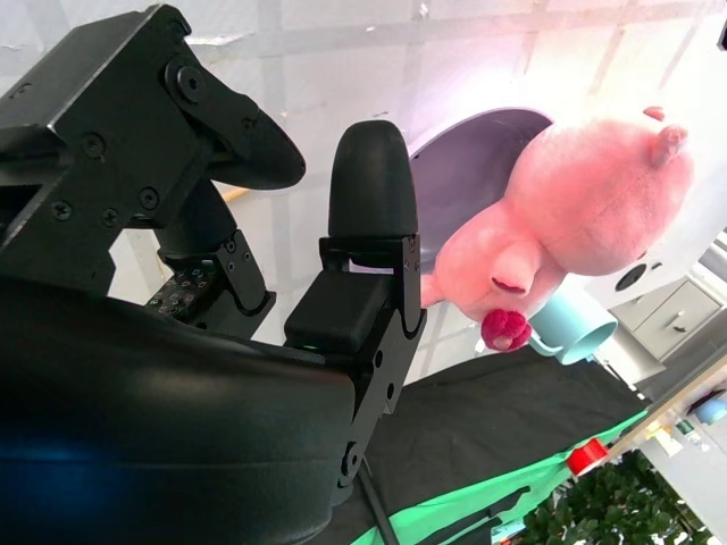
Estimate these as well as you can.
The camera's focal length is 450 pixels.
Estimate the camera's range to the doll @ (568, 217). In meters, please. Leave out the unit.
0.271
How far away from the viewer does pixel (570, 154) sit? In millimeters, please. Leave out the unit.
264
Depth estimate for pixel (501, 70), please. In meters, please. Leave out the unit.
0.305
